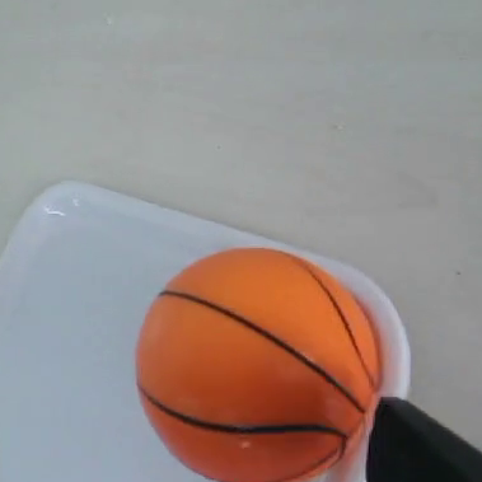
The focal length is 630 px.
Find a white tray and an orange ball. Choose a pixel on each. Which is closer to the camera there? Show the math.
White tray: at (70, 421), depth: about 23.8 cm
Orange ball: at (258, 366), depth: about 13.1 cm
Depths: 13.1 < 23.8
Closer to the camera: orange ball
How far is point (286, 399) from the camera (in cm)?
13.0
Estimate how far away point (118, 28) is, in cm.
33.0
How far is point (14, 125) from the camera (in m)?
0.360
